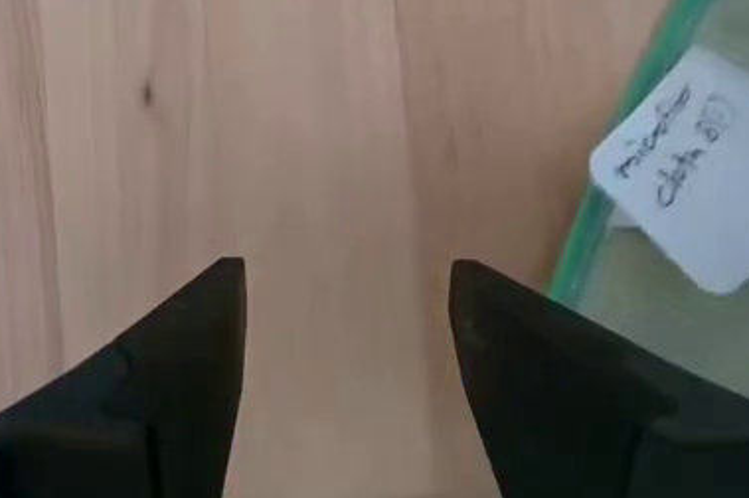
Is the small white tag at (718, 165) leftwards compared to the claw? No
quick one: wrist camera frame, up or down for the fingers to point at the small white tag at (718, 165) up
How far away along the pointing direction is the small white tag at (718, 165) from the gripper fingertips? (Unit: mm) Leave out the unit. 24
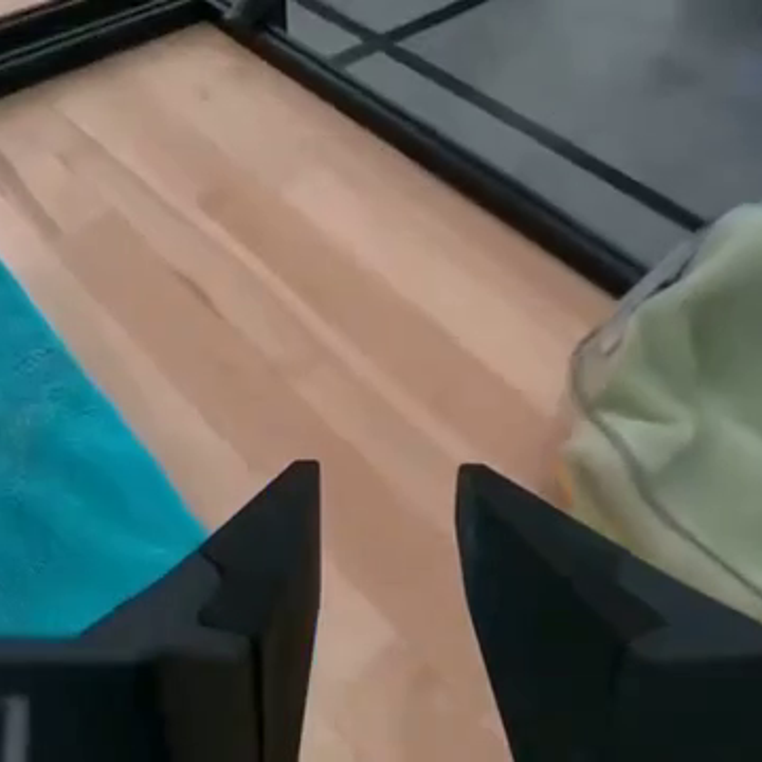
Is the teal towel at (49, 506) leftwards compared to the claw? Yes
quick one: wrist camera frame, up or down for the fingers to point at the teal towel down
How far away along the pointing direction is the teal towel from the gripper fingertips? (Unit: mm) Leave out the unit. 187
